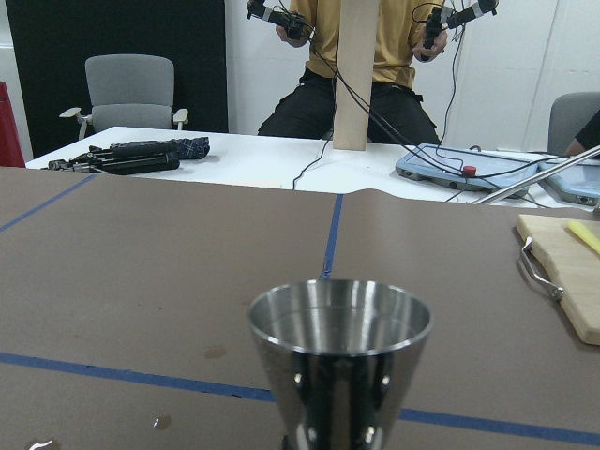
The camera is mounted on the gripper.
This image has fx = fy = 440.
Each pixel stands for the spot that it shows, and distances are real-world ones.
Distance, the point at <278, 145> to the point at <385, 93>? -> Around 0.49 meters.
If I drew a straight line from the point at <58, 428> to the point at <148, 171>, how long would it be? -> 0.80 meters or so.
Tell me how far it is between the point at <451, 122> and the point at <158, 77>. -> My estimate is 1.59 meters.
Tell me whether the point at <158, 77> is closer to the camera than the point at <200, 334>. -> no
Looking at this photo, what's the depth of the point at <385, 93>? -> 1.51 meters from the camera.
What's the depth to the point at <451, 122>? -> Its depth is about 2.42 meters.
